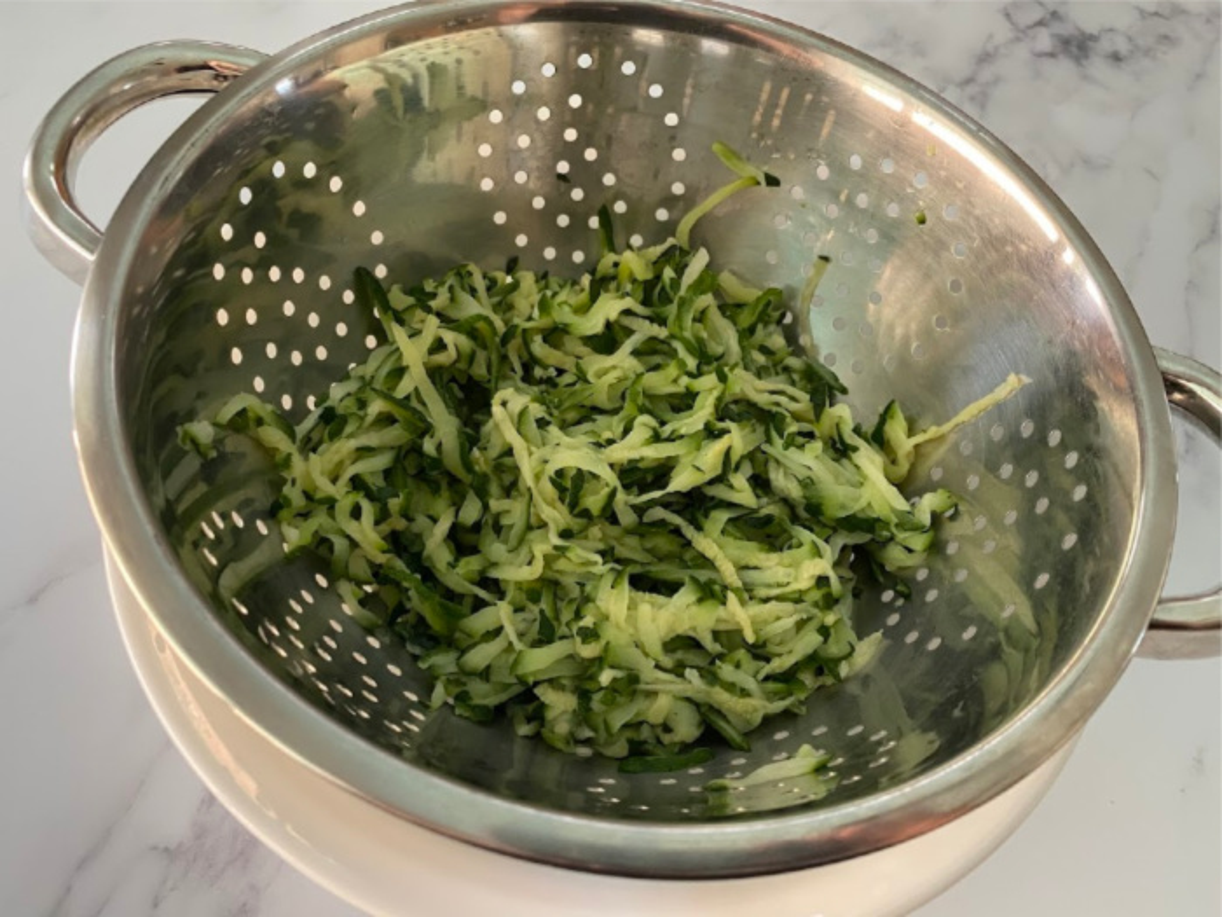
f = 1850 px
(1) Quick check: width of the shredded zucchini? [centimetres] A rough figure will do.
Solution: 17
